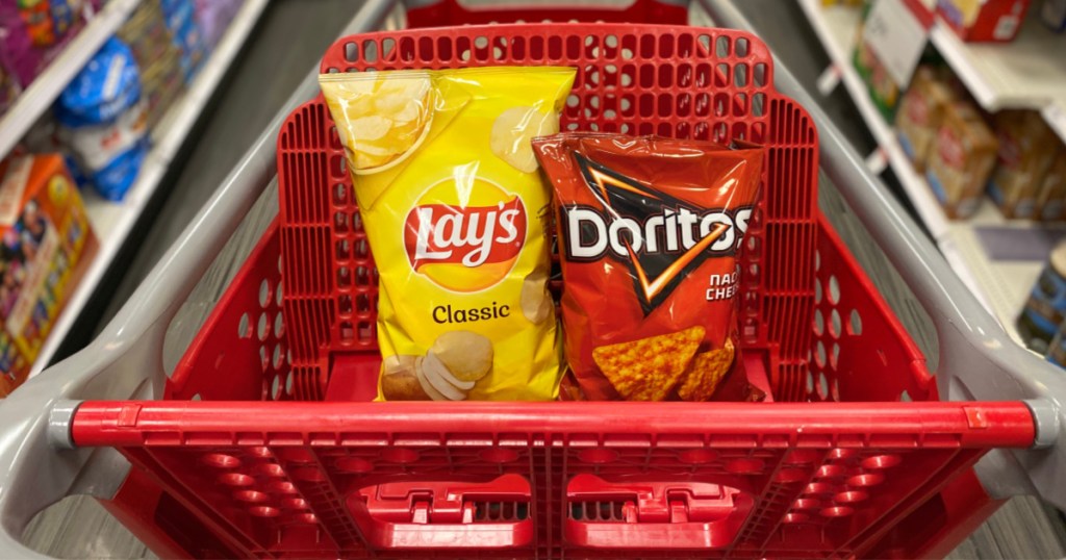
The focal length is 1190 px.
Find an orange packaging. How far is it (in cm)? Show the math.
Location: (651, 263)
Opposite edges: (637, 137), (665, 398)
Span in the image = √((665 - 637)² + (398 - 137)²) = 262 px
Real span ≈ 23.0 cm
Depth = focal length × real span / span in the image = 1190 × 23.0 / 262 = 104.5 cm
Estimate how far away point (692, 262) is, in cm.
103.9
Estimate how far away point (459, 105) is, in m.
1.071
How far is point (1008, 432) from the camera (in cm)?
79.9
